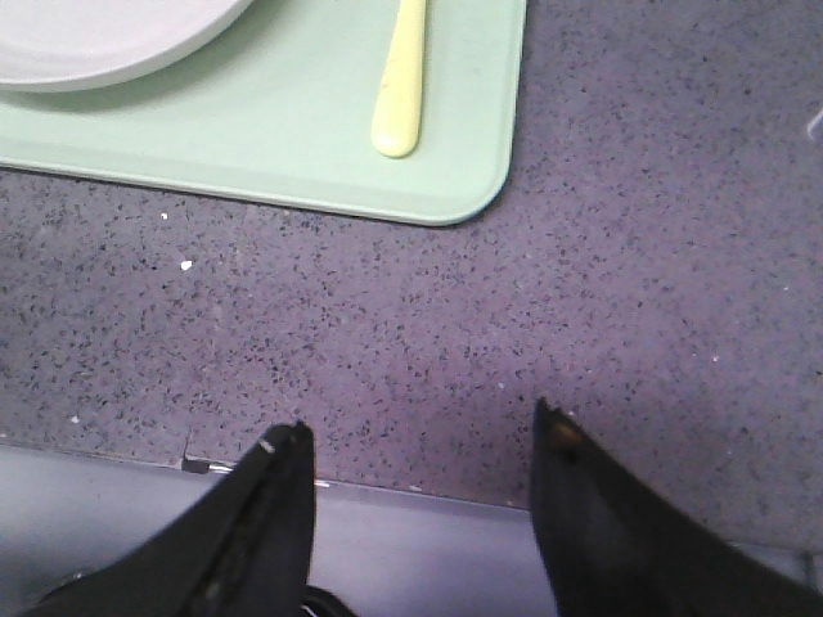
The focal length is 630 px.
pre-approach end effector alignment for the plate at column 61, row 45 (inches; count right and up as positive) = -7.0, 3.0
the light green tray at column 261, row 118 vertical alignment error from the gripper axis, hand camera (inches; count up as positive) = 1.6
the light green tray side-to-side offset from the jaws (inches; count right as positive) = -3.0
forward reach from fingertips to the plate at column 61, row 45 (inches) = 9.6
